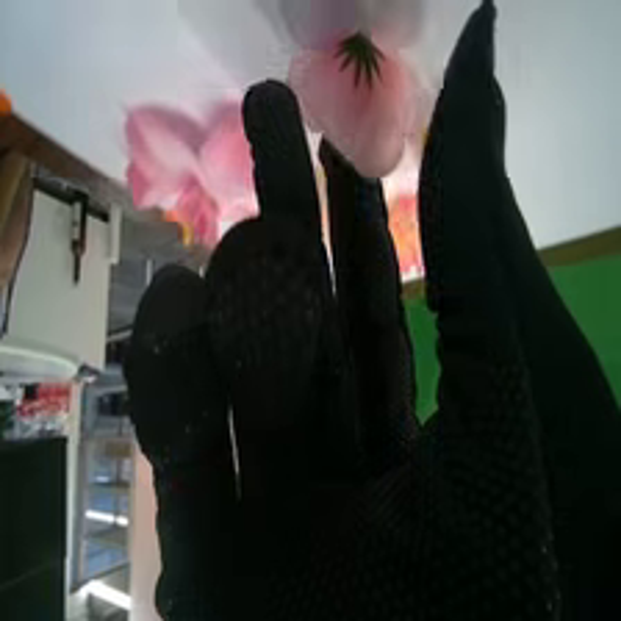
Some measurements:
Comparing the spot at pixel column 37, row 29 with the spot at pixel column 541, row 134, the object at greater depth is the spot at pixel column 541, row 134.
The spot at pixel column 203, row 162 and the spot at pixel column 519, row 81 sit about 15.1 centimetres from each other.
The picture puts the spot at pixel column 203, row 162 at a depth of 15.5 centimetres.
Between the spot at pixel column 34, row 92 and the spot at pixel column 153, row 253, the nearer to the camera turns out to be the spot at pixel column 34, row 92.
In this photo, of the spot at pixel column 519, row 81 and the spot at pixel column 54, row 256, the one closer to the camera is the spot at pixel column 519, row 81.
